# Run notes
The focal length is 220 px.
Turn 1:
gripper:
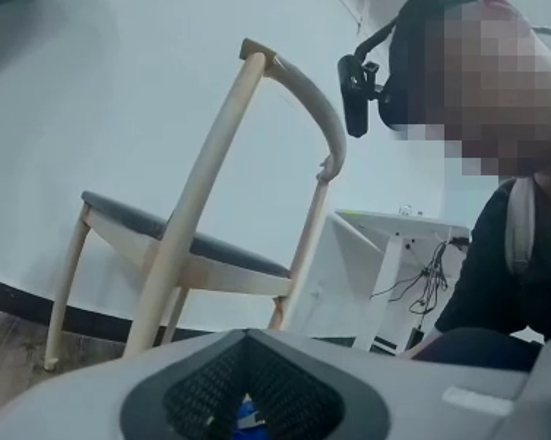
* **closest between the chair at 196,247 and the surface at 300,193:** the chair at 196,247
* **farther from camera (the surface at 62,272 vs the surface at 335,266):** the surface at 335,266
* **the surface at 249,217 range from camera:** 81.6cm
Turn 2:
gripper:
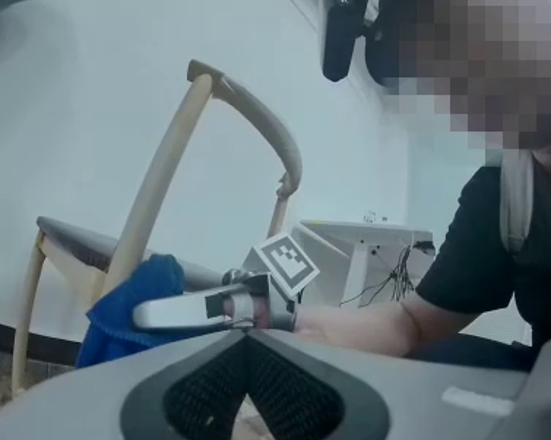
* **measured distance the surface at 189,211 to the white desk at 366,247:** 79.9cm
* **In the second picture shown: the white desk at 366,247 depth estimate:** 102.1cm
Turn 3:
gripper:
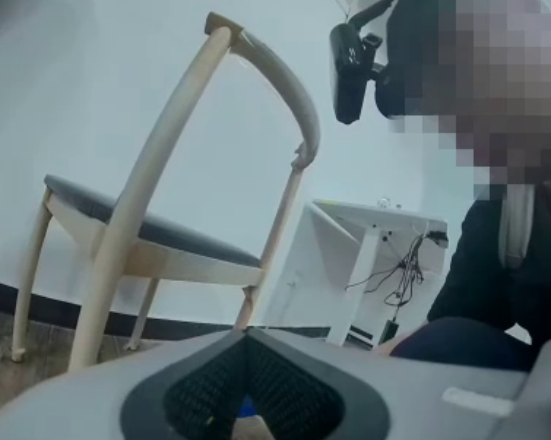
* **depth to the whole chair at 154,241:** 21.0cm
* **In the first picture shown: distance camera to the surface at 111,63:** 46.5cm
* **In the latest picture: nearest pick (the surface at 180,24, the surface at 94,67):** the surface at 94,67
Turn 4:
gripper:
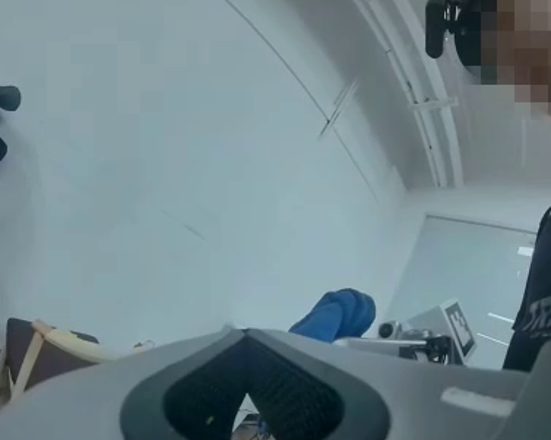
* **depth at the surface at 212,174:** 100.3cm
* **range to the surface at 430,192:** 212.4cm
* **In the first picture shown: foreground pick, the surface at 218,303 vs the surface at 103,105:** the surface at 103,105
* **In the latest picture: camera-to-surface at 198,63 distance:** 90.2cm
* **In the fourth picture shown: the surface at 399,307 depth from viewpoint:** 177.6cm
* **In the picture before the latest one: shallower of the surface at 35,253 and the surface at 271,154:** the surface at 35,253
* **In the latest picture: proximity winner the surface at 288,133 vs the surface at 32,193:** the surface at 32,193
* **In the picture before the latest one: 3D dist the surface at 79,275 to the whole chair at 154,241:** 51.7cm
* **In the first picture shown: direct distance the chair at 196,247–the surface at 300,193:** 77.7cm
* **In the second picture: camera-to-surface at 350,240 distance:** 109.5cm
